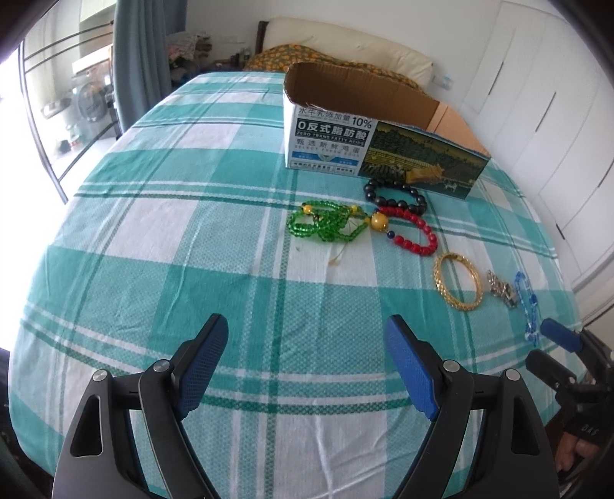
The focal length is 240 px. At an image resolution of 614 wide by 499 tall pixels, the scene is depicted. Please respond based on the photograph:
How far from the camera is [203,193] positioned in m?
0.220

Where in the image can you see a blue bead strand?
(528, 303)

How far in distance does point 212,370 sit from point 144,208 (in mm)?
190

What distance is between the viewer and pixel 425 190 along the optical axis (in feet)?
0.944

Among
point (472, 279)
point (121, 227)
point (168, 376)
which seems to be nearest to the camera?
point (168, 376)

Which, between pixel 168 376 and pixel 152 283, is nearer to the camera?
pixel 168 376

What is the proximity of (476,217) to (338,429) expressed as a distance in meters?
0.328

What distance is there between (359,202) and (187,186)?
18.6 centimetres

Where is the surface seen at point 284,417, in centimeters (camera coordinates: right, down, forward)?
(-1.3, 10.2, 12.3)

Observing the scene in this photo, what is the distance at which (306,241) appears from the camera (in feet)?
0.672

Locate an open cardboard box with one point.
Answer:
[384, 127]

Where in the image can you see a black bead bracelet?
(395, 192)

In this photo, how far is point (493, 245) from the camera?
25.5 cm

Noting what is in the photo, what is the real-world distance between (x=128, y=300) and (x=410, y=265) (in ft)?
0.808

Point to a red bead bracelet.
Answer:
(413,230)

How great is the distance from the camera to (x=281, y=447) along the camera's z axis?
111 millimetres

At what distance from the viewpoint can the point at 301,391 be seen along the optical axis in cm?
13.5

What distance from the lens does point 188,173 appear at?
235 mm

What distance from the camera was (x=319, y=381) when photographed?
14.1 cm

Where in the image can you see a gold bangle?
[458,286]

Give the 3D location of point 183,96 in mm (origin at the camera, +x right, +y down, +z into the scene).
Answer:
(-264, -344, 382)

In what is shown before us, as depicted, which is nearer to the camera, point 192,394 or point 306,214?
point 192,394
